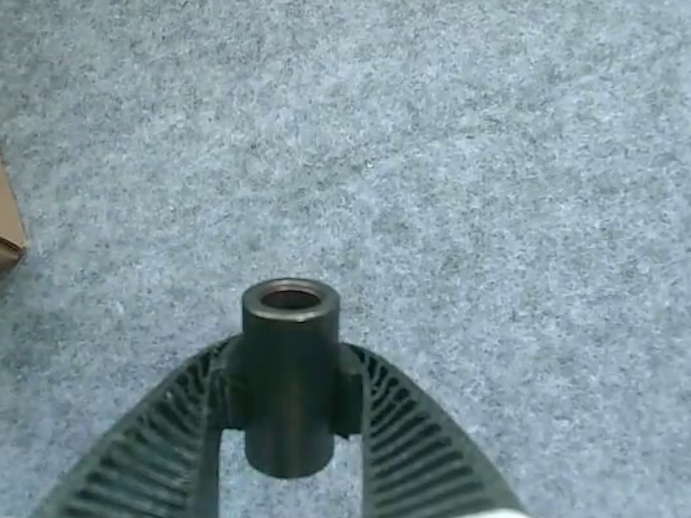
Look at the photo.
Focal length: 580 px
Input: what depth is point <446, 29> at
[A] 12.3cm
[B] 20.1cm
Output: [B]
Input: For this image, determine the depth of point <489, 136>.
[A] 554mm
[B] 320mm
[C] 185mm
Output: [C]
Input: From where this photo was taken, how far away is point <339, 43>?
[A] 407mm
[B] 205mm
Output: [B]
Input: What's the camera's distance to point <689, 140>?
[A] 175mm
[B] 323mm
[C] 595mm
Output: [A]
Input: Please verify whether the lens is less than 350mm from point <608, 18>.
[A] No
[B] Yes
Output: [B]
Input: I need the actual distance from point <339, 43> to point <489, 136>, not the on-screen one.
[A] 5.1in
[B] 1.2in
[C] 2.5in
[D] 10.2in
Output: [C]
